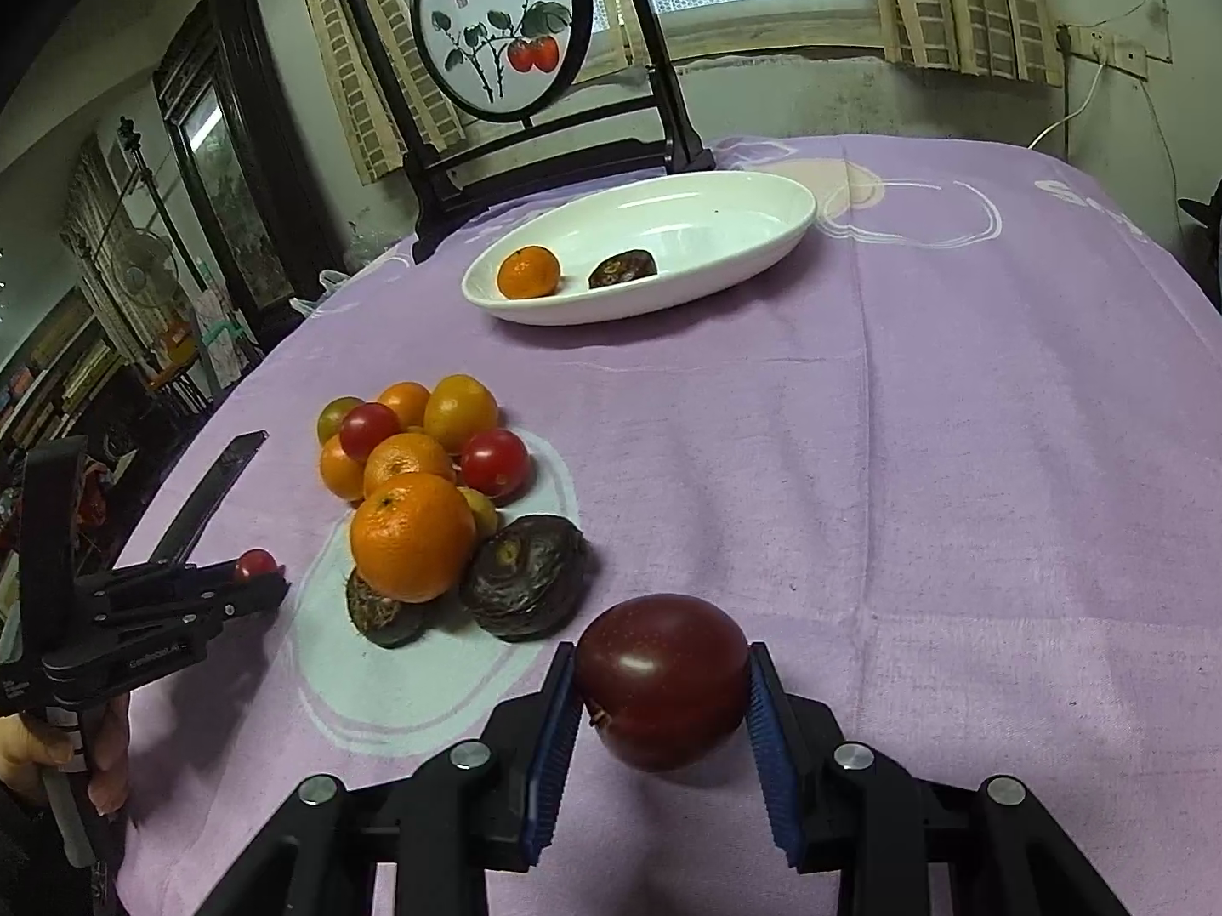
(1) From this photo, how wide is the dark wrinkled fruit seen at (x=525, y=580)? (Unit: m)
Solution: 0.045m
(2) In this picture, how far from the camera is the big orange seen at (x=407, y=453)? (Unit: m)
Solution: 0.206m
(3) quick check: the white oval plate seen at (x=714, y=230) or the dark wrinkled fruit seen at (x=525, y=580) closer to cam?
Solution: the dark wrinkled fruit
